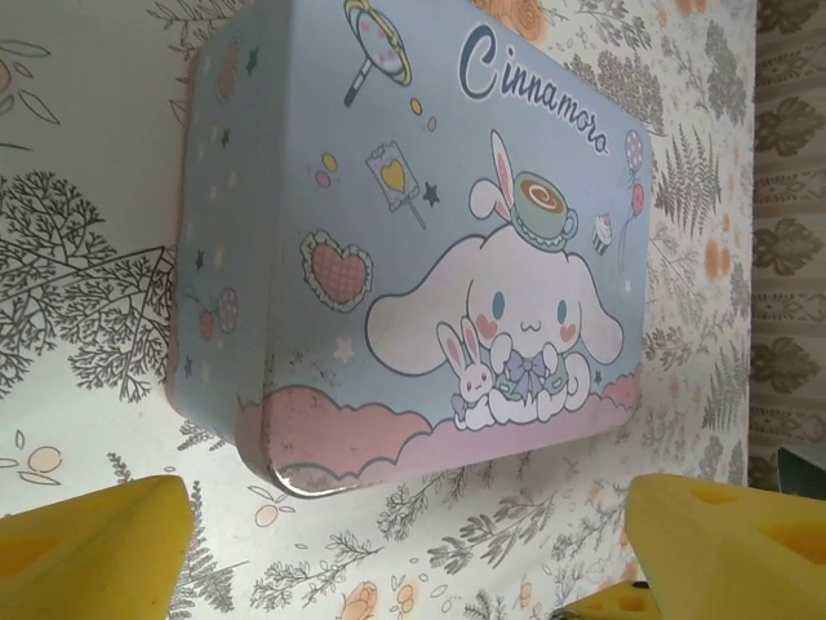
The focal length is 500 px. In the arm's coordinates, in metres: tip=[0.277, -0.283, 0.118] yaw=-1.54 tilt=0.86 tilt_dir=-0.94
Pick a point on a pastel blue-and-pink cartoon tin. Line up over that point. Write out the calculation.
Pastel blue-and-pink cartoon tin: at (413, 246)
Where the gripper would land: (343, 463)
Gap right in the picture ≈ 0.022 m
Gap up in the picture ≈ 0.049 m
Picture right, in the arm's axes = (cos(yaw), sin(yaw)) = (cos(-1.54), sin(-1.54)) = (0.031, -1.000)
Picture up, in the arm's axes = (-sin(yaw), cos(yaw)) = (1.000, 0.031)
Move = gap right · picture right + gap up · picture up = 0.022 · (0.031, -1.000) + 0.049 · (1.000, 0.031) = (0.050, -0.020) m
Goal = tip + move = (0.277, -0.283) + (0.050, -0.020) = (0.327, -0.303) m
Length of the move = √(0.050² + (-0.020)²) = 0.054 m
Already lined up (within 0.02 m)? 0.054 ≥ 0.02, so no
